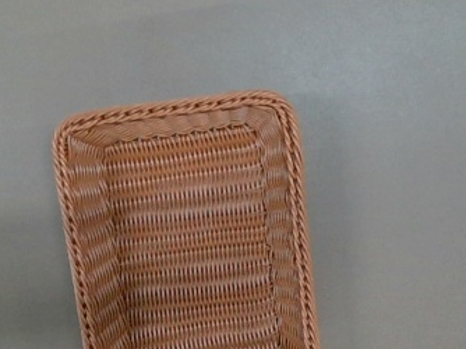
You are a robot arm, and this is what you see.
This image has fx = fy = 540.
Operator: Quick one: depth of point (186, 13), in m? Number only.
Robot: 0.583
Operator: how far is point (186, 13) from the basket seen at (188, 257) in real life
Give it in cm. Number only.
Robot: 26.3
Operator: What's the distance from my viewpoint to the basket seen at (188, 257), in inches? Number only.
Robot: 23.7
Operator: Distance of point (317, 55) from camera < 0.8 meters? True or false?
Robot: true
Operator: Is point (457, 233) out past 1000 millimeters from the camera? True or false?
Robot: false
